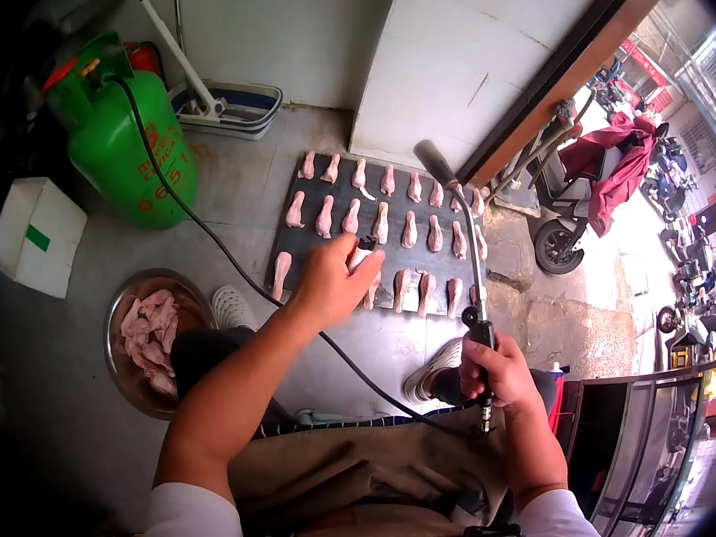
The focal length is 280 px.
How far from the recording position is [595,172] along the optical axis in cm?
111.8

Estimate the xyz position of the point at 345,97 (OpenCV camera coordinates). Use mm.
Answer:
(-58, -709, 988)

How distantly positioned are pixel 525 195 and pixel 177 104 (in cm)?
168.3

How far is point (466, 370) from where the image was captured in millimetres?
307

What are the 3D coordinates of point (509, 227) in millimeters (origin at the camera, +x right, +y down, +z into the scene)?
(712, -189, 1149)

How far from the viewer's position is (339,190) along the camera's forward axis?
885mm

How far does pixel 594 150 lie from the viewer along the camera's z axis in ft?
3.572

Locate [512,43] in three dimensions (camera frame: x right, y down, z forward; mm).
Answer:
(376, -554, 424)

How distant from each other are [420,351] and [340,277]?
2.086 ft

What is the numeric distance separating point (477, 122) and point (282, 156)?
69.3cm

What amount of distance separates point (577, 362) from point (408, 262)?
1.944 metres

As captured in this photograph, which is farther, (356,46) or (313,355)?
(356,46)

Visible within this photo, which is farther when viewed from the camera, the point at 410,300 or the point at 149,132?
the point at 410,300

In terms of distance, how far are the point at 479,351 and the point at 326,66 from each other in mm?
1151

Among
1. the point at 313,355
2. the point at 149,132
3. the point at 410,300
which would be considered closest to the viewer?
the point at 149,132

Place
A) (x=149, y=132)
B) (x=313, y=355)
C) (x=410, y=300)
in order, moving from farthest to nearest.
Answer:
(x=410, y=300) → (x=313, y=355) → (x=149, y=132)

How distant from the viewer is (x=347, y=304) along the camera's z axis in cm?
29.5

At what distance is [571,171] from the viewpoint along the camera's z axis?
134.5 cm

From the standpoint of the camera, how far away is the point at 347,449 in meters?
0.366

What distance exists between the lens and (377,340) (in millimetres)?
824

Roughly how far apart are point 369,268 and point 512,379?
21.1 cm

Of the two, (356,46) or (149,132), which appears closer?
(149,132)

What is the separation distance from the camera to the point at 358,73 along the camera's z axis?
931 millimetres
